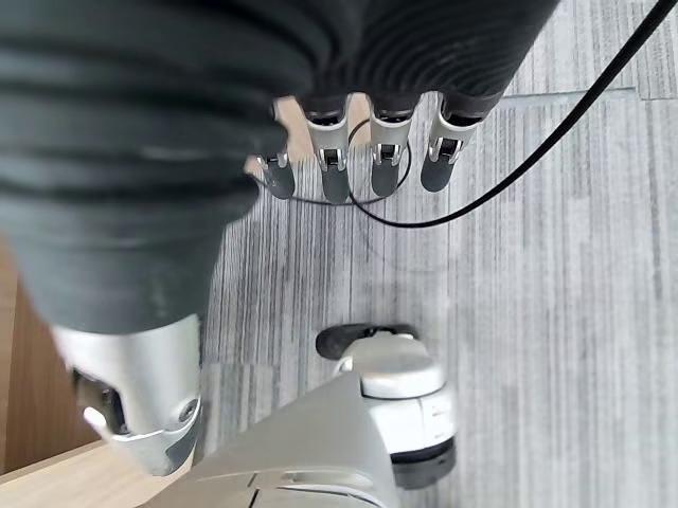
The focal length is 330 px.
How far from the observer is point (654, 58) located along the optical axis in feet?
1.89

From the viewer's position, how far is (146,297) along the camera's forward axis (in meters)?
0.07

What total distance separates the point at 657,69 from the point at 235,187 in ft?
2.83

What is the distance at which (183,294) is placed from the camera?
71 mm

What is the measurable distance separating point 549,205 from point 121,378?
26.86 inches

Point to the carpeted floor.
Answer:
(551,319)

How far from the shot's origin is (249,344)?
2.154 ft

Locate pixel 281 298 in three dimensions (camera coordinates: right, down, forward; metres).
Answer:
(-0.083, 0.058, 0.655)

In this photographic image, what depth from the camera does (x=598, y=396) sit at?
0.54 m

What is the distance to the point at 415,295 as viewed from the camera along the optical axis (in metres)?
0.61

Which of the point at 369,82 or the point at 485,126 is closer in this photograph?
the point at 369,82

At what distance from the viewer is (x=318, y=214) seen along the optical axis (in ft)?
2.17

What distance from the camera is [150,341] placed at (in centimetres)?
7.6

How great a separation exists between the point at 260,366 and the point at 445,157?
573mm

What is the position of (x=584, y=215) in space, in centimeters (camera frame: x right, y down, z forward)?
(44.5, -9.3, 57.0)

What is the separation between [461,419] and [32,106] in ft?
2.15

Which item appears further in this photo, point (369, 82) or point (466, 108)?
point (466, 108)
